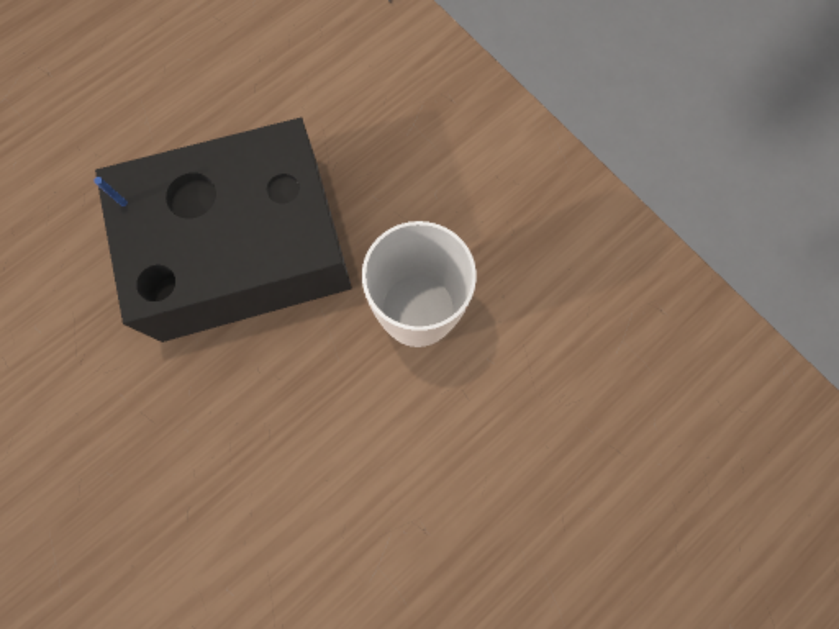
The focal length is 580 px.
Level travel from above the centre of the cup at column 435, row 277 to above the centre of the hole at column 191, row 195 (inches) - 6 inches
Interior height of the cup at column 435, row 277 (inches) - 3 inches
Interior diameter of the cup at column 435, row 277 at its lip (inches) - 2 inches
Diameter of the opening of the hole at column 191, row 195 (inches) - 1 inch
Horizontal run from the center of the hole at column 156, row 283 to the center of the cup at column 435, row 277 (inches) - 6 inches
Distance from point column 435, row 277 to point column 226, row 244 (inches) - 5 inches
